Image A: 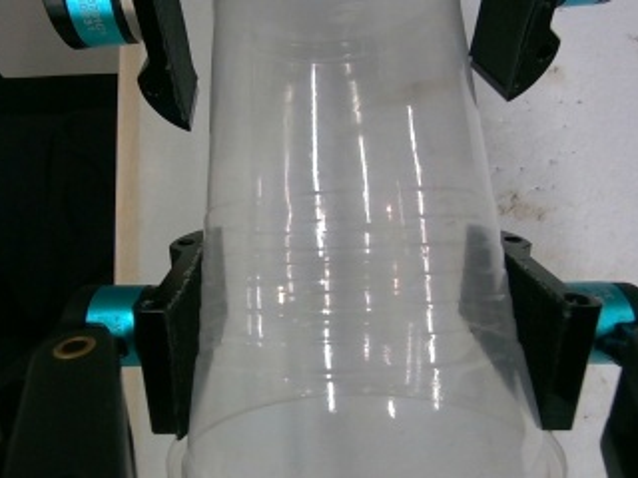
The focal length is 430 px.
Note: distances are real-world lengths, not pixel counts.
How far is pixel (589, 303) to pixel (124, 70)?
22.6cm
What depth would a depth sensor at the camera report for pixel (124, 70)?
21.6cm
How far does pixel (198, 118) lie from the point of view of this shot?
21.2cm
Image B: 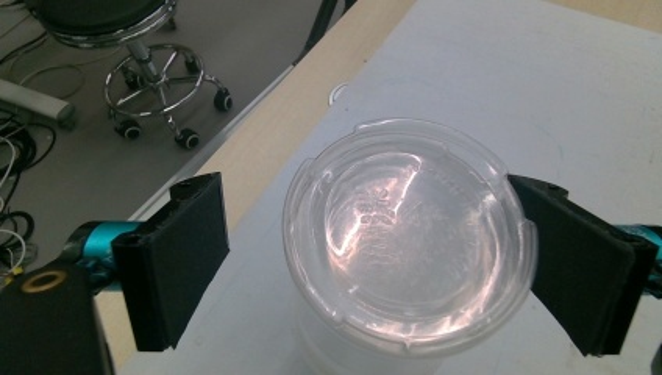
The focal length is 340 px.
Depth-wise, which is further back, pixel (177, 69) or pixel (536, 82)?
pixel (177, 69)
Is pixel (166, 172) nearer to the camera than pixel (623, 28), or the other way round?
pixel (623, 28)
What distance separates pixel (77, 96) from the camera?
123.3cm
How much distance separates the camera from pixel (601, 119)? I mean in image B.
31.1cm
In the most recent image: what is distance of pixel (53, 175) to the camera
106.4cm
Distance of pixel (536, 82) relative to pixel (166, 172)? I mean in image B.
102.6cm
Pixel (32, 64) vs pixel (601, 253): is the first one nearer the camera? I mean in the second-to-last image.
no
